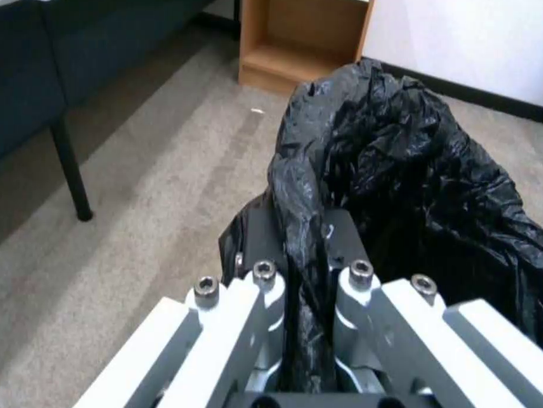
**How far into the scene is the surface at 93,239, counting from the camera? Measure in m.**
roughly 0.564 meters

**What's the camera's distance to the surface at 149,218? Measure in m.**
roughly 0.613 meters

**quick check: the surface at 0,200 or the surface at 197,84 closer to cam?**
the surface at 0,200

